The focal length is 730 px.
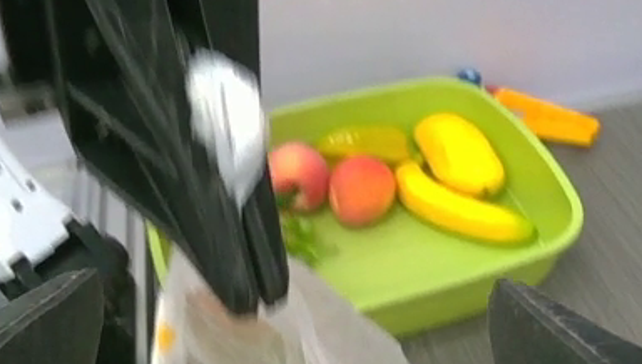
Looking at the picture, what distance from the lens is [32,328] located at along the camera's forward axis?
0.11 metres

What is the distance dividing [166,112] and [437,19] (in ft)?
2.29

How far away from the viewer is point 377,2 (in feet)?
2.62

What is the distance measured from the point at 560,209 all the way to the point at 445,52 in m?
0.30

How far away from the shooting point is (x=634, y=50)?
0.90 m

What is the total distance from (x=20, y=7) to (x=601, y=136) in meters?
0.72

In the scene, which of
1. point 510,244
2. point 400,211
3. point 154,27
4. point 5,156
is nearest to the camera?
point 154,27

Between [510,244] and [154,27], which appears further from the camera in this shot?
[510,244]

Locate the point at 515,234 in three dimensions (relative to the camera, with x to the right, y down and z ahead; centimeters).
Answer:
(17.8, 4.9, 66.6)

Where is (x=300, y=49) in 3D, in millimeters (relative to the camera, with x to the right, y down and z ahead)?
(-24, -148, 817)

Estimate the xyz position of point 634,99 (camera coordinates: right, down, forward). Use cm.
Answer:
(36.2, -9.5, 84.7)

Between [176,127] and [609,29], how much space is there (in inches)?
32.22

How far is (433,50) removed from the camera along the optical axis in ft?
2.79

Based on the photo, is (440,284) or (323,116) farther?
(323,116)

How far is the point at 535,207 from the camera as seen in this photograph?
2.194 ft

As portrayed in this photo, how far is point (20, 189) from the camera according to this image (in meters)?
0.50

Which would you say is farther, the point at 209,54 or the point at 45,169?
the point at 45,169

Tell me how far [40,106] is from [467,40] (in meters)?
0.70

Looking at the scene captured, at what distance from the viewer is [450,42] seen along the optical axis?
84.9 centimetres

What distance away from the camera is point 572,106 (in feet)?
2.83

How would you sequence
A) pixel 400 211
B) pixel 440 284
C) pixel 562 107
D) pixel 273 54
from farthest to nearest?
pixel 562 107 → pixel 273 54 → pixel 400 211 → pixel 440 284

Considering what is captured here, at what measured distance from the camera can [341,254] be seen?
2.243ft

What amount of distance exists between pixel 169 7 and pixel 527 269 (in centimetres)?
46.8
